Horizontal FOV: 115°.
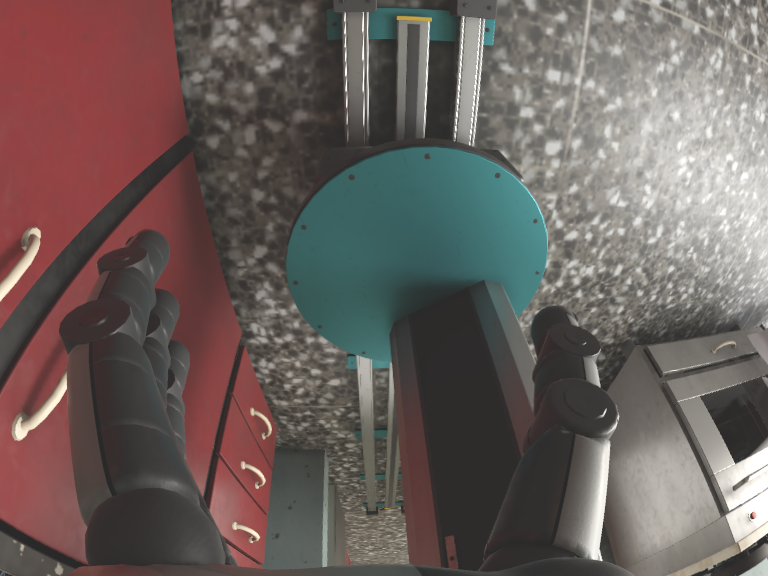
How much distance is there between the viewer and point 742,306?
3.652 feet

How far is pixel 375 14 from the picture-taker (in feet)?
1.790

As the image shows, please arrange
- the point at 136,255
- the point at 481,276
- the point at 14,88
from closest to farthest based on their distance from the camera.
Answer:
the point at 136,255, the point at 14,88, the point at 481,276

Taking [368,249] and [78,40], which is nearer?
[78,40]

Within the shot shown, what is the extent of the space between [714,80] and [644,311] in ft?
2.486

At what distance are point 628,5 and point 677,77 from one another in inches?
8.47

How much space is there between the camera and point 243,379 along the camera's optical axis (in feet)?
3.120

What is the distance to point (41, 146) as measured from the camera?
0.263 metres

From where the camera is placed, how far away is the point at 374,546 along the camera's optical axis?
270.3 cm

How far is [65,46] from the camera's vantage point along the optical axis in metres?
0.260

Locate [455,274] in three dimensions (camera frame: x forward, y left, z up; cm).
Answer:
(61.4, -11.6, 2.2)

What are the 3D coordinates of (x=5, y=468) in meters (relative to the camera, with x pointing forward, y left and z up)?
(0.195, 0.338, -0.161)

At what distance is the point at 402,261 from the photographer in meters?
0.592

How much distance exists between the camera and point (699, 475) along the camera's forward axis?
27.26 inches

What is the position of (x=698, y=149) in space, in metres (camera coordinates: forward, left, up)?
(0.711, -0.810, 0.357)

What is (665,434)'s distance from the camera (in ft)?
2.836

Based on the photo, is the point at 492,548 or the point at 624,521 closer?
the point at 492,548

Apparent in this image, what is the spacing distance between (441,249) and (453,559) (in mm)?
429

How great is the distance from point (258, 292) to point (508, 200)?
0.655m

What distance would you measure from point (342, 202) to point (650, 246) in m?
0.896

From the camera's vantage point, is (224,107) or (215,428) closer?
(224,107)

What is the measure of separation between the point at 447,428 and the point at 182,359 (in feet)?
1.338

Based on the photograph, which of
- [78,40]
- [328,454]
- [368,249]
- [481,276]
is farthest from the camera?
[328,454]
